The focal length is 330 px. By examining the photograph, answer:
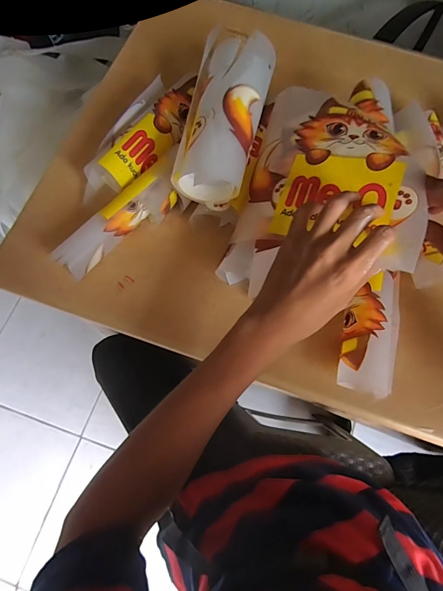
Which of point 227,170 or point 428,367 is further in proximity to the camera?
point 428,367

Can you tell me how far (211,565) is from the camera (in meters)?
0.370

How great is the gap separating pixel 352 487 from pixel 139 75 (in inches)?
25.88

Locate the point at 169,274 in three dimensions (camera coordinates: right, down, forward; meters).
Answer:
(-0.065, -0.026, 0.410)

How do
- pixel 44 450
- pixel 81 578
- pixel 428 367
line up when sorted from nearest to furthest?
1. pixel 81 578
2. pixel 428 367
3. pixel 44 450

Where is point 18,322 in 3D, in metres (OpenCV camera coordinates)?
(-0.678, 0.088, 1.108)

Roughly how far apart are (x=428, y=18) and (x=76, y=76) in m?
0.914

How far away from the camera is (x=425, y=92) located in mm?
515

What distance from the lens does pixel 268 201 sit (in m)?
0.355

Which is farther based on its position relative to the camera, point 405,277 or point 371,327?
point 405,277

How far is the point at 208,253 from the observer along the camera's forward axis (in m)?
0.419

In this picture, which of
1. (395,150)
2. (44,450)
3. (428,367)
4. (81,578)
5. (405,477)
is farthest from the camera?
(44,450)

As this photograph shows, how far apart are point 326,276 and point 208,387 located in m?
0.137

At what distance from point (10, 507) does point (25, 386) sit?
342 mm

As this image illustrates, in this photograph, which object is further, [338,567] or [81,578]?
[338,567]

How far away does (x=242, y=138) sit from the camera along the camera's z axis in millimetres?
358

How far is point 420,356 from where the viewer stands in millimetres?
398

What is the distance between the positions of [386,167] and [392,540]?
1.223 ft

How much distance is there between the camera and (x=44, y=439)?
1012mm

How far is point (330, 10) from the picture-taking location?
98.6 cm

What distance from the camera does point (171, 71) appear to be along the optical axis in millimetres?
501

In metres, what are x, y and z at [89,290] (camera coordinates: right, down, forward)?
(-0.156, -0.006, 0.393)

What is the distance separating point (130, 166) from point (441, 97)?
1.593ft
